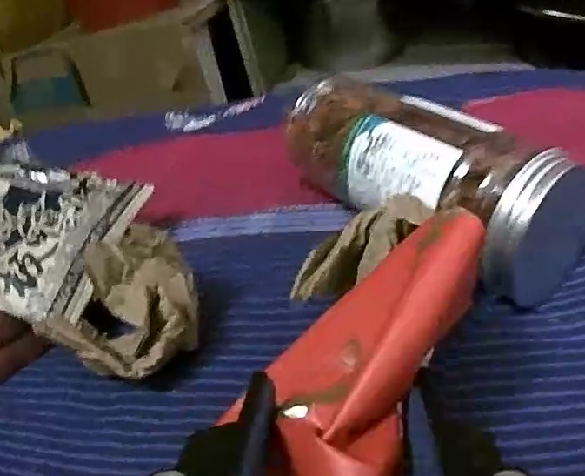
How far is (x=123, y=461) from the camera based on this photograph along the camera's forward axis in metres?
0.174

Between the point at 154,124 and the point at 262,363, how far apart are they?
0.238 metres

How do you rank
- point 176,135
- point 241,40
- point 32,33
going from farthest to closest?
point 32,33 > point 241,40 > point 176,135

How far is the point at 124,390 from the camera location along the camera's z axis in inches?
7.89

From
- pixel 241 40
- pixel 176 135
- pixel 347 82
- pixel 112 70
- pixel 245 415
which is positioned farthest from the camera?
pixel 241 40

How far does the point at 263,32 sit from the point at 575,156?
59.3 centimetres

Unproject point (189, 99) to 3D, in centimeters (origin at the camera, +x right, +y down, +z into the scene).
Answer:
(-12.7, -16.7, 62.7)

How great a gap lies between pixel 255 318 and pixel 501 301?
0.098 meters

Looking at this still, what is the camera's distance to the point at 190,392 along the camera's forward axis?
0.193 metres

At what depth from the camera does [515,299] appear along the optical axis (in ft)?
0.590

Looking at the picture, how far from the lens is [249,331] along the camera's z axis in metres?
0.212

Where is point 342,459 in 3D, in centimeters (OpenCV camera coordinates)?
(0.9, 4.2, 9.5)

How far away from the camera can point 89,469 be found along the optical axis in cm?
17.3

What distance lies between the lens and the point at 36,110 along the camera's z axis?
715 millimetres

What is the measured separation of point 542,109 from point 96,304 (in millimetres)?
256

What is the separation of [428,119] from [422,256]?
0.342ft

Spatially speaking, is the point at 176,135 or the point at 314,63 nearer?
the point at 176,135

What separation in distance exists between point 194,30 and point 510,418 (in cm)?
57.3

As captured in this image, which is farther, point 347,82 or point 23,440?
point 347,82

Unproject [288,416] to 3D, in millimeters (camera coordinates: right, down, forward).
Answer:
(-1, 37, 108)

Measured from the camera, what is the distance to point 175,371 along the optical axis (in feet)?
0.666

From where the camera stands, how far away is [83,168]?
357mm

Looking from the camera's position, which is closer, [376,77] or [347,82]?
[347,82]
